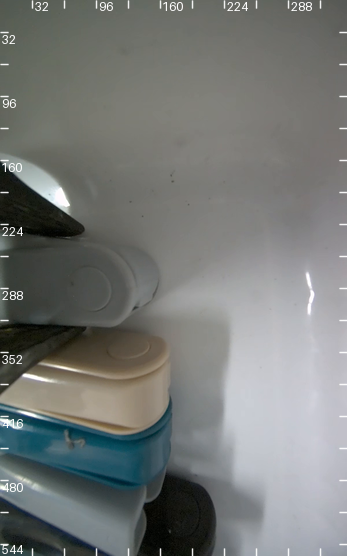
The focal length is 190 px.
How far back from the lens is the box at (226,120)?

2.9 inches

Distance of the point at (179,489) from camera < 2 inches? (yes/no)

no

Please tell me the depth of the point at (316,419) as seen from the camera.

3.0 inches

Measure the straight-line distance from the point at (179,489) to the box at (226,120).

6.5 inches

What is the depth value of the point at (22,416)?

3.1 inches

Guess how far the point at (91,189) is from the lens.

3.5 inches

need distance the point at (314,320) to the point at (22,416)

4.5 inches

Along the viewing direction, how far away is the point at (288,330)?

2.9 inches

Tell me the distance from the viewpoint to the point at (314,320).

2.8 inches

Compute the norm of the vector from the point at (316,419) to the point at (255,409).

0.8 inches

